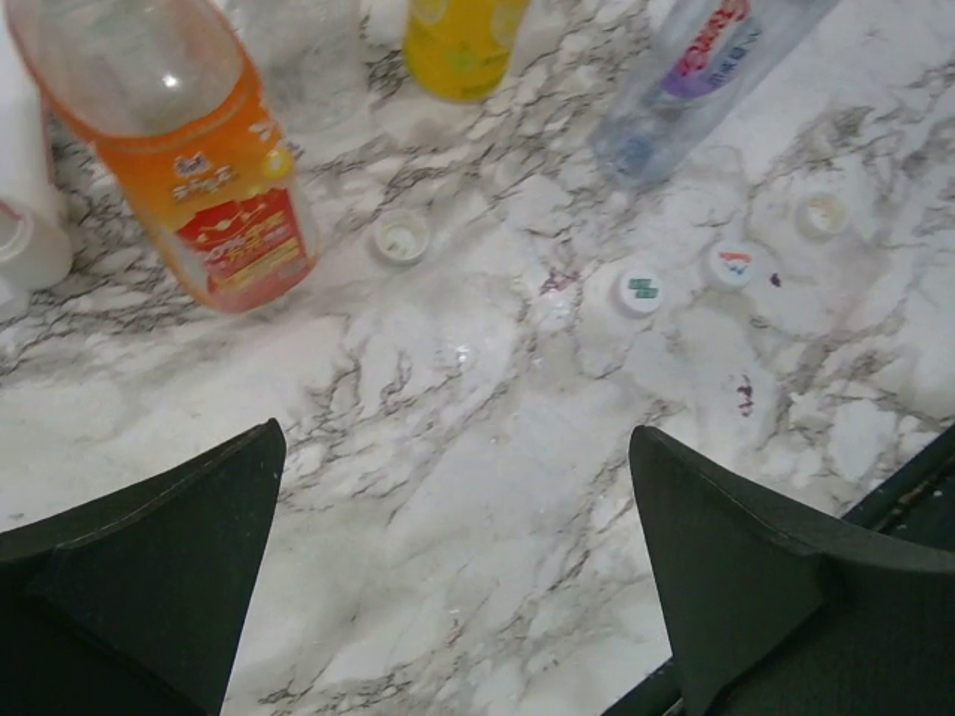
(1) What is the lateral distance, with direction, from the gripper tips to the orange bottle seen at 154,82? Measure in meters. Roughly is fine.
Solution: Left by 0.09 m
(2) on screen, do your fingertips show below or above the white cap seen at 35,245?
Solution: Below
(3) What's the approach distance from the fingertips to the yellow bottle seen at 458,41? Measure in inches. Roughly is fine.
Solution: 10 in
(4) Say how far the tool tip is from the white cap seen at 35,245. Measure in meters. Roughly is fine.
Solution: 0.24 m
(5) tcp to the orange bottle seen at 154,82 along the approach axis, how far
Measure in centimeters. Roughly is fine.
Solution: 9 cm
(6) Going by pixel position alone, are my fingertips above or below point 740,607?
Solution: Above
